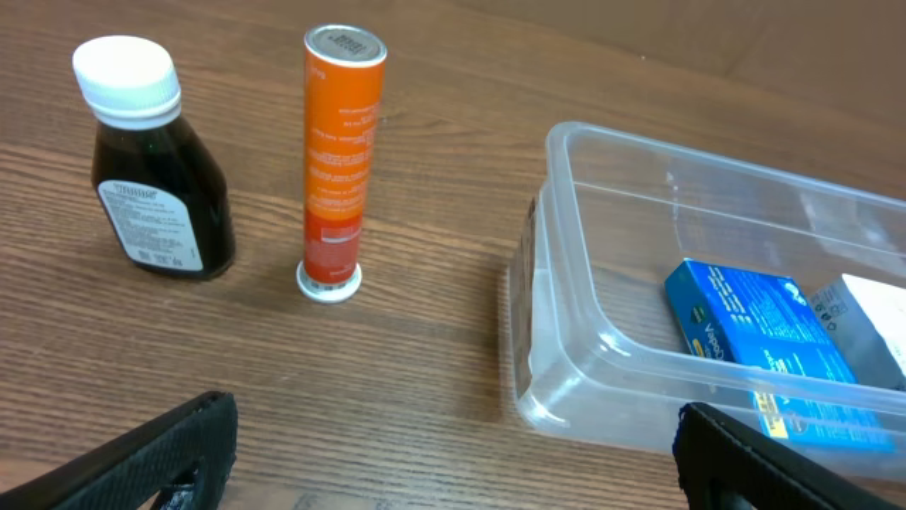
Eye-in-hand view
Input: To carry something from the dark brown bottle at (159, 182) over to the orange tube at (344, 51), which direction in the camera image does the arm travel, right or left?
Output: right
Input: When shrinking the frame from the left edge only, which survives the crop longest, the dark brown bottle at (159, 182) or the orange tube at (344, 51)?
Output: the orange tube
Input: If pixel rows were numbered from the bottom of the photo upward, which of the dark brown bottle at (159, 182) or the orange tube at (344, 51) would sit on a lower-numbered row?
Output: the dark brown bottle
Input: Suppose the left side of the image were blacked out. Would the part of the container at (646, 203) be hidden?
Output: no
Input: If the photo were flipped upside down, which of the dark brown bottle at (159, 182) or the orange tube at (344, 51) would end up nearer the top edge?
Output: the dark brown bottle
